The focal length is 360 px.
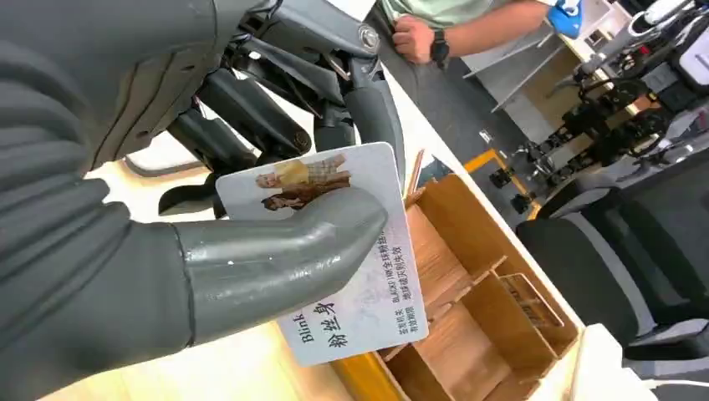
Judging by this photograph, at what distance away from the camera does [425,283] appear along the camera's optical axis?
36.5cm

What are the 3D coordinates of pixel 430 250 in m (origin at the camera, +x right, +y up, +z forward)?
(0.081, -0.050, 0.385)

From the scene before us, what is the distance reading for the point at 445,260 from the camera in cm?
38.6

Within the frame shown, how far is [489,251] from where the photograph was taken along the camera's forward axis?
36.4 centimetres

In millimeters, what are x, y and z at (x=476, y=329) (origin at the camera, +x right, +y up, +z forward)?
(125, -129, 368)

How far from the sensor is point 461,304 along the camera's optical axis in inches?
14.78

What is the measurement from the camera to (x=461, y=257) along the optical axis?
1.270ft

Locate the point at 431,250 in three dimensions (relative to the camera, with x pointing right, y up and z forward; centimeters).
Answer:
(8.2, -5.0, 38.5)

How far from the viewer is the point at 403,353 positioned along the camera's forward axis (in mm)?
304

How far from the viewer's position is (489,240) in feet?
1.184

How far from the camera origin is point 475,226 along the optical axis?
367mm

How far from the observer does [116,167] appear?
0.314m
